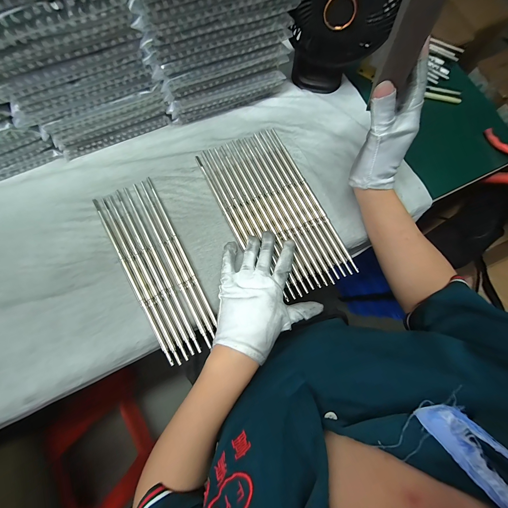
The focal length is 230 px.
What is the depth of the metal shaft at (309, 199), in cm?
35.1
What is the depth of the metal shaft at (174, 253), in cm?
32.3
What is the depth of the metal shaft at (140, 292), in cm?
31.6
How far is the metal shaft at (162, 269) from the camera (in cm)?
32.4
